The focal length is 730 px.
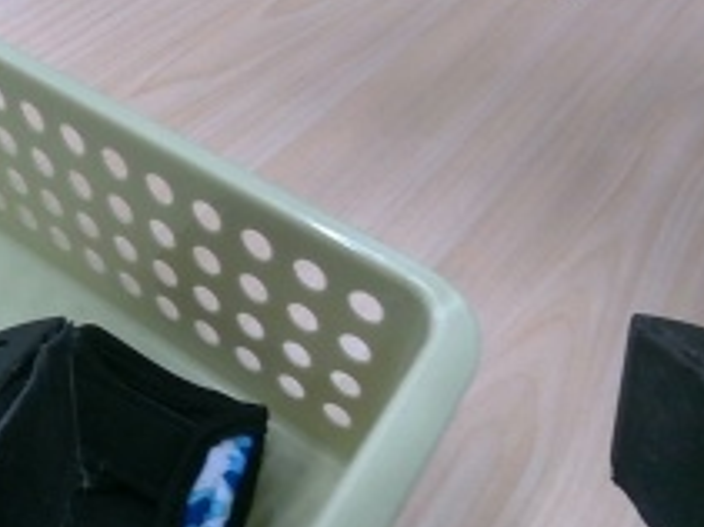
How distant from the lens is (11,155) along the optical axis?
0.690ft

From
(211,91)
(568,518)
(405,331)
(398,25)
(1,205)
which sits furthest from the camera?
(398,25)

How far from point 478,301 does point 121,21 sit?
219 millimetres

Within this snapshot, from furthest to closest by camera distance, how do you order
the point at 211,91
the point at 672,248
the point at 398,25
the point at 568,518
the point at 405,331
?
the point at 398,25 > the point at 211,91 > the point at 672,248 > the point at 568,518 > the point at 405,331

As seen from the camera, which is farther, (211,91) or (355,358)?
(211,91)

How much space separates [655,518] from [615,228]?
8.55 inches

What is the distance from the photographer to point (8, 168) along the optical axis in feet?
0.711

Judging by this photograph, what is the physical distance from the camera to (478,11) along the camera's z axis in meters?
0.384

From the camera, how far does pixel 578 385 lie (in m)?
0.240

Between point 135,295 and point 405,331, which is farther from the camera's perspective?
point 135,295

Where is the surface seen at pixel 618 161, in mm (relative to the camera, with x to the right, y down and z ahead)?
(111, -42, 318)

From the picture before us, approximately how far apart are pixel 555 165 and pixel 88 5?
232 millimetres

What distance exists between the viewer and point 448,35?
36.7cm

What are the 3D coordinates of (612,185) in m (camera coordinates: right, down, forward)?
(0.105, -0.031, 0.308)

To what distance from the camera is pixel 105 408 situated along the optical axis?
7.09 inches

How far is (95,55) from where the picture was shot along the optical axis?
12.79 inches

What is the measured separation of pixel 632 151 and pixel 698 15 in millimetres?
131

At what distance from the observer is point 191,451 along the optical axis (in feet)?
0.574

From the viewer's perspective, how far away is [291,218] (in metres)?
0.160

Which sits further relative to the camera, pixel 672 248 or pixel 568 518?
pixel 672 248

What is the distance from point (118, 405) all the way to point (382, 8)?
0.874 feet

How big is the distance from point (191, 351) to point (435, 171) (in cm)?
13.2

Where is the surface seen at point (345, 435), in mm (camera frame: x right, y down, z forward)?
(-2, 47, 198)
